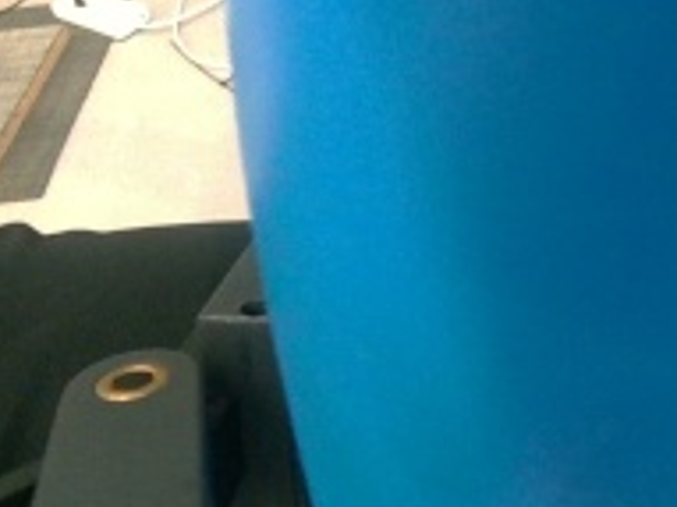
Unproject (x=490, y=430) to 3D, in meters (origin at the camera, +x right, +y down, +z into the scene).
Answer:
(0.011, 0.012, 0.054)

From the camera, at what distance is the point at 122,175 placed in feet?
4.73

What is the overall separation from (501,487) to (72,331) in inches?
12.62

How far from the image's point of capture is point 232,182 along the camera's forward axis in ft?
4.42

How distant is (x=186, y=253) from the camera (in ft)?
1.22

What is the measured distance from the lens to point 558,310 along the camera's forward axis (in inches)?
1.85

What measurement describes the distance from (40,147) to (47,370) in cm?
133.4

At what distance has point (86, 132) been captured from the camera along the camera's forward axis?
156.7cm

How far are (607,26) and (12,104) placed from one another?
177.8 cm

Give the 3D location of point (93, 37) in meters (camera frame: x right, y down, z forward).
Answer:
(-0.534, -0.486, 1.818)

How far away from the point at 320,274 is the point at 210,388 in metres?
0.03

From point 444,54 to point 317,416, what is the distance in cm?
3.7

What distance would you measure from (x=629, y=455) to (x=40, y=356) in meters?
0.33

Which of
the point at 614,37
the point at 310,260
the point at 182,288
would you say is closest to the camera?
the point at 614,37

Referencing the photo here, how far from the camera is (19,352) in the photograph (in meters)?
0.35

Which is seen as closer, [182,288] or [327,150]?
[327,150]

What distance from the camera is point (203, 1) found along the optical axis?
180.7 centimetres

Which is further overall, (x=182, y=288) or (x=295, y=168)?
(x=182, y=288)

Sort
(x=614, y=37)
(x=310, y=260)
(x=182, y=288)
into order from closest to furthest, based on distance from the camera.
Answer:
(x=614, y=37) < (x=310, y=260) < (x=182, y=288)

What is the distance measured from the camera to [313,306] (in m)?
0.06

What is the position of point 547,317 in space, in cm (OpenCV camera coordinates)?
(1.3, 0.4, 4.8)

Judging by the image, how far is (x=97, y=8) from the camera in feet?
6.15
